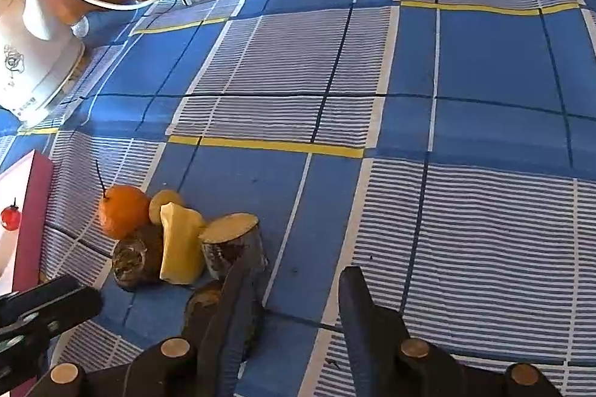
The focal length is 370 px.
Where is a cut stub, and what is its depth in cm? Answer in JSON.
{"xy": [229, 236], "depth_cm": 19.4}
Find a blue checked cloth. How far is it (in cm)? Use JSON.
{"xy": [542, 160], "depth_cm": 18.7}
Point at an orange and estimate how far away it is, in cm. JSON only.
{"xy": [121, 209], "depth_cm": 23.8}
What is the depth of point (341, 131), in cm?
24.6
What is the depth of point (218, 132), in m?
0.283
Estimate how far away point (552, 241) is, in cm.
16.5
